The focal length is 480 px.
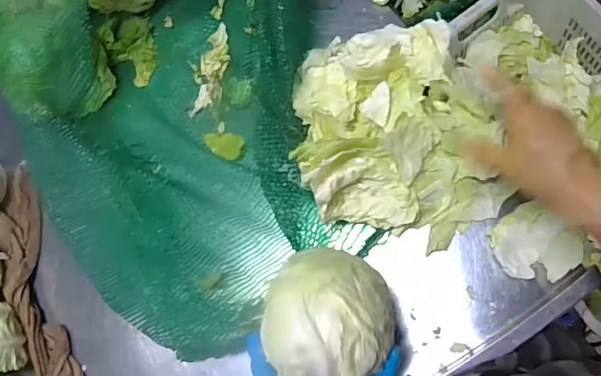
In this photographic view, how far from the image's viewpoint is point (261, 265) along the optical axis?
54.8cm

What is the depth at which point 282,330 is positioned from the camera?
0.369m

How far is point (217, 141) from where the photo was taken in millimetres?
607

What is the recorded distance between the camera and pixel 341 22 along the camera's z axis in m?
0.626

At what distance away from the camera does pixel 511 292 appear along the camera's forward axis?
1.602ft

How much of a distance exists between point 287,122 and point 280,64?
0.223 feet

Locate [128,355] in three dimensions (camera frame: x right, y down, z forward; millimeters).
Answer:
(-224, 221, 577)

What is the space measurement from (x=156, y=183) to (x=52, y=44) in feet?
0.796

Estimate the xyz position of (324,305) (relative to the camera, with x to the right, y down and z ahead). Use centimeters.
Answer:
(1.8, 8.9, 36.0)

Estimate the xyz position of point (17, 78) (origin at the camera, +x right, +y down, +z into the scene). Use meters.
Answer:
(-0.387, -0.147, 0.564)

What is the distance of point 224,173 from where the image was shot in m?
0.587

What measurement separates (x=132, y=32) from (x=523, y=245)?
2.037ft

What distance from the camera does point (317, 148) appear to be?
1.595 ft

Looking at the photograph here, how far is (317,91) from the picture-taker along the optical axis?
57.8 cm

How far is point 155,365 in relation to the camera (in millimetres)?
563
